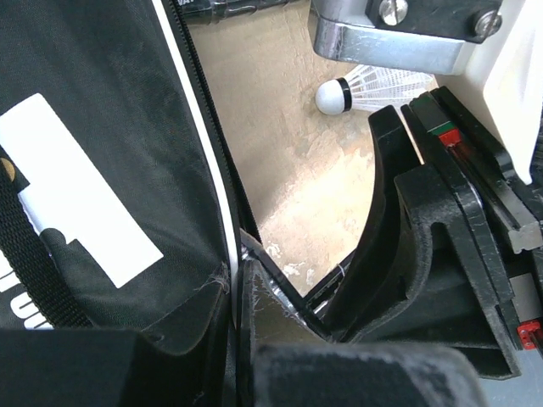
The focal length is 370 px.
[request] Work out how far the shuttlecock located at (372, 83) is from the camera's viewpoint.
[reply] Roughly 0.274 m.
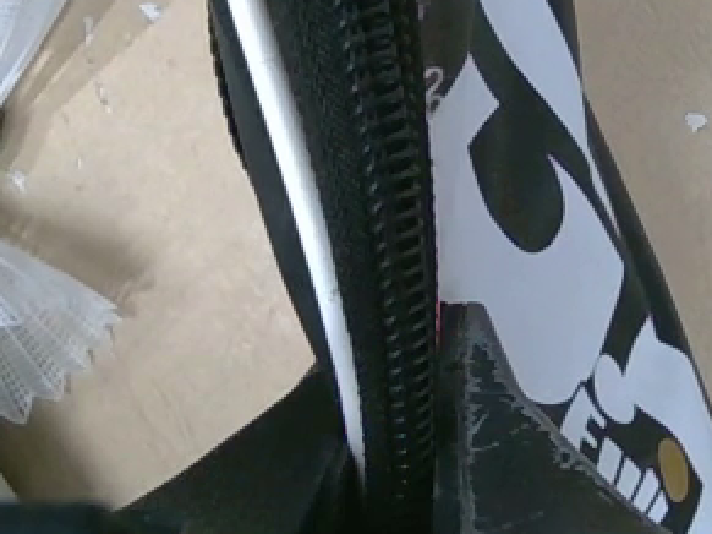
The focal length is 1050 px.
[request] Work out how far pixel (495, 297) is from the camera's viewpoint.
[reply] Roughly 0.162 m.
